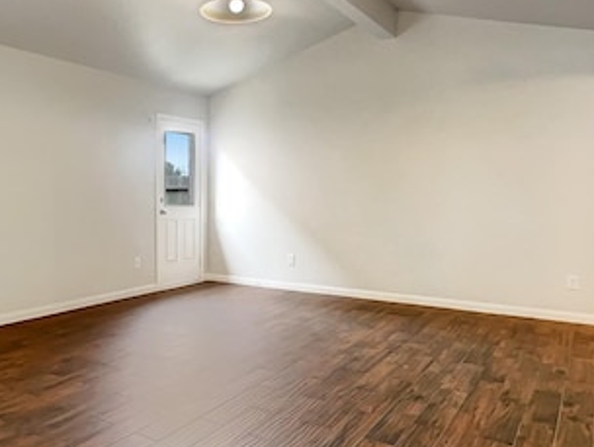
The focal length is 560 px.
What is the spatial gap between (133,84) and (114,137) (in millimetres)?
687

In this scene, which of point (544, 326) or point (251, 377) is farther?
point (544, 326)

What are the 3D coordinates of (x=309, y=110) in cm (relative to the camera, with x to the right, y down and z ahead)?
(10, -131, 683)

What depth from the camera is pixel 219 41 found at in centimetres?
570

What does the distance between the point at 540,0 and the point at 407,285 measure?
2.92 m

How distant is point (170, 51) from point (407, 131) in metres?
2.63

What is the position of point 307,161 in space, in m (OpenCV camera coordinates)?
(0.08, -0.72, 6.85)

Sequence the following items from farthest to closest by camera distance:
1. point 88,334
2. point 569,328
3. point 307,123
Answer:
point 307,123 > point 569,328 > point 88,334

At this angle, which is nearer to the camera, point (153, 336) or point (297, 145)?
point (153, 336)

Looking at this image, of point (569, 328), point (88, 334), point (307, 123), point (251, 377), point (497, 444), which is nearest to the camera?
point (497, 444)

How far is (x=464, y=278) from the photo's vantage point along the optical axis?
240 inches

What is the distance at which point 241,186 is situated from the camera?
7.28 m

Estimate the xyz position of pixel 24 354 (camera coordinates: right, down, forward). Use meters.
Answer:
(-2.02, 0.97, 3.87)

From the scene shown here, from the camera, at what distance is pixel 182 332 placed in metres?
4.71

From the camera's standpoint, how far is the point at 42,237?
5.11 metres

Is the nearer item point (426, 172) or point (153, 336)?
point (153, 336)

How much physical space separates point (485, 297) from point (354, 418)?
336cm

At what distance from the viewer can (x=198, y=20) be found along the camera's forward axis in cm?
506

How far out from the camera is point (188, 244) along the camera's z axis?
23.6ft

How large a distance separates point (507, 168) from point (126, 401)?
14.4ft

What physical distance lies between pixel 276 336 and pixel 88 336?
1572 mm

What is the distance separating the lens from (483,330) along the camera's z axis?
5225 millimetres

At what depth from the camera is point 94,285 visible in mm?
5777
